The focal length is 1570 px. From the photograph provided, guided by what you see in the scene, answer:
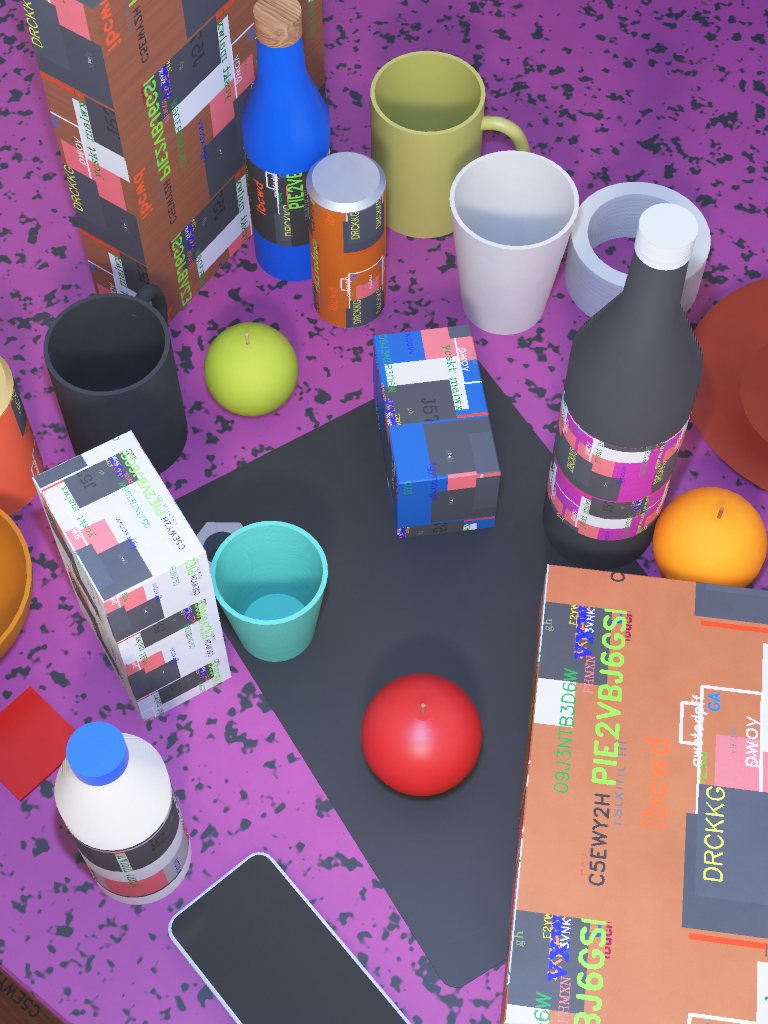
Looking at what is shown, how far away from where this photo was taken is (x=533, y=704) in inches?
37.32

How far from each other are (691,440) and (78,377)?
0.42m

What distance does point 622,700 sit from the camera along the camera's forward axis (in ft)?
3.08

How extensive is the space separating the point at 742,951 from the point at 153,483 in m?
0.41

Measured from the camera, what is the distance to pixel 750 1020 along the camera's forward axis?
2.770 ft

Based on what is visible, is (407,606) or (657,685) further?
(407,606)

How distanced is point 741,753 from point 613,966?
0.15 metres

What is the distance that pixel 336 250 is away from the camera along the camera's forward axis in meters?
1.06

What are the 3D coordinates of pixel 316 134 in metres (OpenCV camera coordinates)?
(-0.045, -0.251, 1.047)

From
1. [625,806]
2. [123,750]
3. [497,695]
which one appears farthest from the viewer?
[497,695]

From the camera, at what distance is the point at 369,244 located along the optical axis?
106.4 centimetres

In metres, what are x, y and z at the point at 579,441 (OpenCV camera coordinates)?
(0.116, -0.042, 0.930)

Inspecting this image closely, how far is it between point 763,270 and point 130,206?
1.542 feet

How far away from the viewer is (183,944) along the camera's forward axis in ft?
2.99

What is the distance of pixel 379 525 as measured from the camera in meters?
1.06

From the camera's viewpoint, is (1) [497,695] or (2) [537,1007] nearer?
(2) [537,1007]

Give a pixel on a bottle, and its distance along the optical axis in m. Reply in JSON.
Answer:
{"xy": [282, 141], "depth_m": 1.040}

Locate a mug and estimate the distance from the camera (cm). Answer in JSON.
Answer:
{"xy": [116, 360], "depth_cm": 108.4}

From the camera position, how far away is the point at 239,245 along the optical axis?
1.18 metres
